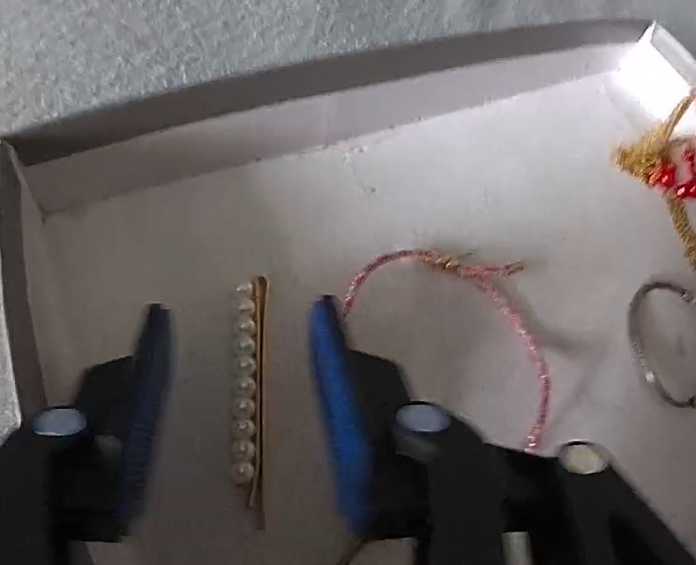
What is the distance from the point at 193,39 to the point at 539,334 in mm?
172

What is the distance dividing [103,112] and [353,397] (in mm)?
95

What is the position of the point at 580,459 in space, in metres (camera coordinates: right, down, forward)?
(0.037, 0.028, 0.076)

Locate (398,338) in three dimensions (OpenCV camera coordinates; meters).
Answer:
(0.014, 0.016, 0.154)

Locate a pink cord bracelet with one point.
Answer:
(456, 300)

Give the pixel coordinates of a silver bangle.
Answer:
(672, 339)

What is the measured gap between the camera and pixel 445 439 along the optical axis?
0.080 m

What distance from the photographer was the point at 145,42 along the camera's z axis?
0.191 m

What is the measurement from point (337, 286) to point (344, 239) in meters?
0.016

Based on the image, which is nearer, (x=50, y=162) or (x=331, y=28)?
(x=50, y=162)

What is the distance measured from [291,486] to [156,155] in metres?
0.098

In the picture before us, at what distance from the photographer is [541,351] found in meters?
0.164

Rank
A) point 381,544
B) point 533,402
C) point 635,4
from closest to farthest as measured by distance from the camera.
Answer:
1. point 381,544
2. point 533,402
3. point 635,4

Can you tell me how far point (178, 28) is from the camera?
0.652 feet

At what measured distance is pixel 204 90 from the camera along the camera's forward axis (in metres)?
0.136

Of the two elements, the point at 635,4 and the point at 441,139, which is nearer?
the point at 441,139

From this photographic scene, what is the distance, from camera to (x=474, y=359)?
0.516 ft

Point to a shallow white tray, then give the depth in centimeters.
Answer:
(156, 167), 14.9 centimeters

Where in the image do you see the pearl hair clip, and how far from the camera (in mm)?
[249,388], 137 mm

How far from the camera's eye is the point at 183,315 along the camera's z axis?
5.57 inches

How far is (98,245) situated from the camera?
0.143 m
